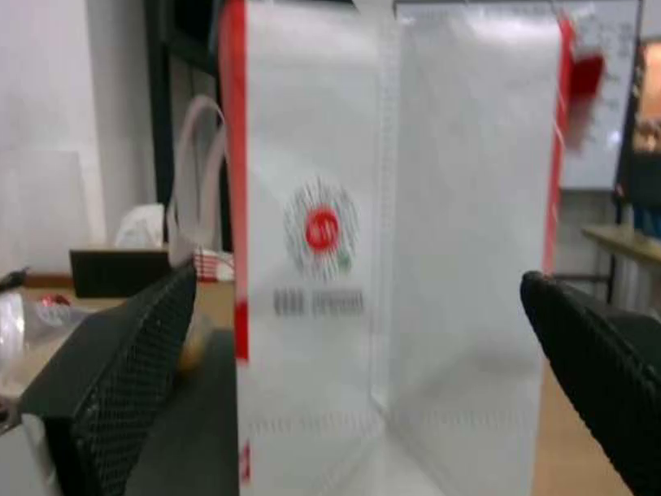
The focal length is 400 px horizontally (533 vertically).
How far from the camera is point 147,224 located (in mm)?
825

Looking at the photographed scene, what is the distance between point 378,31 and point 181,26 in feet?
2.911

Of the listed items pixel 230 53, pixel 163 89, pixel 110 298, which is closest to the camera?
pixel 230 53

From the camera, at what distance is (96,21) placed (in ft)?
2.776

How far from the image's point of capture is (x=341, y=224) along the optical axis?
0.726 feet

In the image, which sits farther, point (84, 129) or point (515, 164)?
point (84, 129)

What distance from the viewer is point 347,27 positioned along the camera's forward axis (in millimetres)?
210

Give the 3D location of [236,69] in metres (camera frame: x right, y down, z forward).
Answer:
(-0.048, -0.068, 0.204)

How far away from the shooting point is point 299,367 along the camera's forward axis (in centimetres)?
22.8

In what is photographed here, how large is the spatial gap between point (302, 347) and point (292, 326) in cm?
1.1

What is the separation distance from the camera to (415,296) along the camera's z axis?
226 mm

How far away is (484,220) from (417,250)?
3.7cm

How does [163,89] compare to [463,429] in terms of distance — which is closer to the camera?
[463,429]

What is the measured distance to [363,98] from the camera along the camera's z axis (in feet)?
0.704

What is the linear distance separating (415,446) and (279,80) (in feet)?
0.581

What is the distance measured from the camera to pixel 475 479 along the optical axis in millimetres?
237

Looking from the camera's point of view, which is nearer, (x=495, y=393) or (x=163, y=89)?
(x=495, y=393)

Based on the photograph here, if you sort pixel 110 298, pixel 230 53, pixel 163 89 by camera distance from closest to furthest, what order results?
pixel 230 53 → pixel 110 298 → pixel 163 89

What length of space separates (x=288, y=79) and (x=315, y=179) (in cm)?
4.1

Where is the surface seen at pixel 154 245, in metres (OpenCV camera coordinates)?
(-0.366, -0.004, 0.822)

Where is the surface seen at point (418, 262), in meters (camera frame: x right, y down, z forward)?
(0.050, 0.006, 0.223)

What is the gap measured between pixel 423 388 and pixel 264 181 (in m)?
0.128

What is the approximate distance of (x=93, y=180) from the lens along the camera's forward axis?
0.850m
